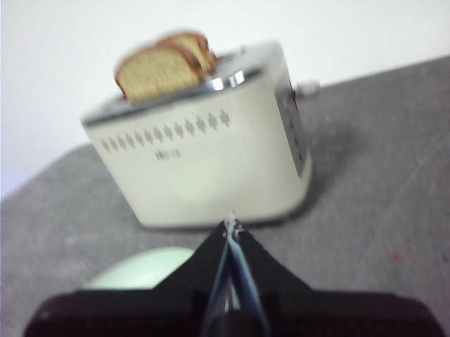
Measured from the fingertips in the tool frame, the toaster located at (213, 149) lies 2 cm left, 3 cm down and 20 cm forward.
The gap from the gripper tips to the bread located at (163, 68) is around 25 cm.
